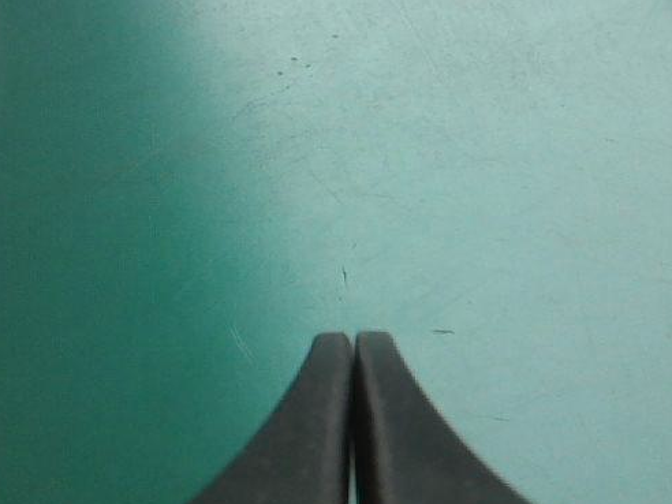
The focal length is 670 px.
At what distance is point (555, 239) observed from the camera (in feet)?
0.99

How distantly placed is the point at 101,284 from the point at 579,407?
0.694ft

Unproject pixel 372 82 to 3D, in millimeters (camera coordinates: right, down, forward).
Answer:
(20, -94, 367)

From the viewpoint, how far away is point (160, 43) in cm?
40.0

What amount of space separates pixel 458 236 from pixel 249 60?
16.7 cm

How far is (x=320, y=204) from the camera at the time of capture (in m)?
0.33

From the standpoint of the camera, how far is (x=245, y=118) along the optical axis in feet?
1.19

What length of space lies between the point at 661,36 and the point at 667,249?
140 millimetres

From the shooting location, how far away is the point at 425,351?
0.924ft

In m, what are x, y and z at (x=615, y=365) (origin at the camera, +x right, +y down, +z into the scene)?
(0.111, 0.045, 0.271)

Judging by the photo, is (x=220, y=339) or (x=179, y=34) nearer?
(x=220, y=339)

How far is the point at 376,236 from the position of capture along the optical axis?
0.31m

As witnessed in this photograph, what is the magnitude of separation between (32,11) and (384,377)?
16.59 inches

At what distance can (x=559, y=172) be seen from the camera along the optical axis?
322mm

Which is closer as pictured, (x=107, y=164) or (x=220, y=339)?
(x=220, y=339)

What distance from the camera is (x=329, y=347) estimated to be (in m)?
0.11

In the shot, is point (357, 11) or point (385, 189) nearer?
point (385, 189)

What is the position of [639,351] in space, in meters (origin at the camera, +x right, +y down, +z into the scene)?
(0.121, 0.040, 0.272)

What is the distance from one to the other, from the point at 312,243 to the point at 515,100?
13.5 cm

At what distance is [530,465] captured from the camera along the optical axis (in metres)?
0.25

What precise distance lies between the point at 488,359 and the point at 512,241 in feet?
0.19
